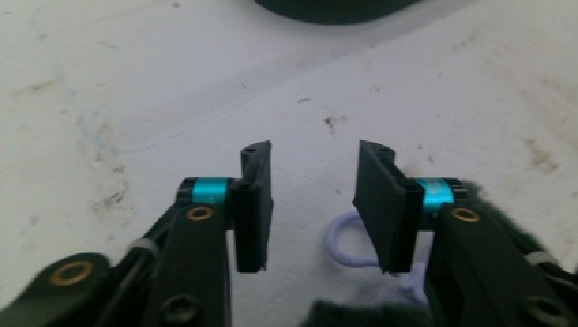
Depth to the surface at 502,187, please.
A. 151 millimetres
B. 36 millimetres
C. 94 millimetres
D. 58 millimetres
A.
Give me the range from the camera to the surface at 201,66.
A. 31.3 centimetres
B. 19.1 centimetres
B.
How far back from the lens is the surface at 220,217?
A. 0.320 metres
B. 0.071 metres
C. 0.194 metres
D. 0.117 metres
B.
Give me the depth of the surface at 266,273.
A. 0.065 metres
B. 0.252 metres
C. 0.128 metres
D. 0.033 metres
C.
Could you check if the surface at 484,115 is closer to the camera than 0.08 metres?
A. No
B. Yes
A.
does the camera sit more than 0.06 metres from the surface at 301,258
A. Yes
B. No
A.
